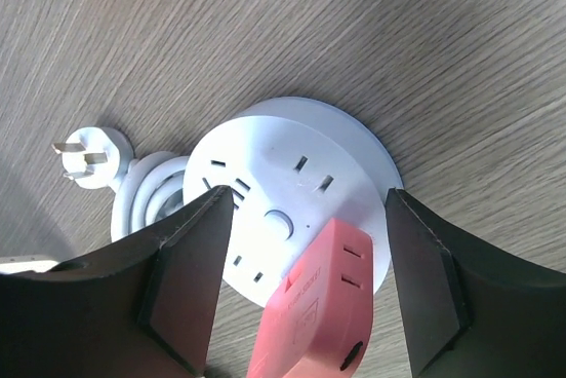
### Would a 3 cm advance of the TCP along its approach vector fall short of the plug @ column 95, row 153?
Yes

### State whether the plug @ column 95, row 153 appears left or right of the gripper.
Left

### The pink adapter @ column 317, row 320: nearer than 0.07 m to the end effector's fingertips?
Yes

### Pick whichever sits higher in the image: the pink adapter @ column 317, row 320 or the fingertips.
The fingertips

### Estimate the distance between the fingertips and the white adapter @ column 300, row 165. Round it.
Roughly 0.02 m

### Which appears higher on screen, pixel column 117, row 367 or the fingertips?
The fingertips

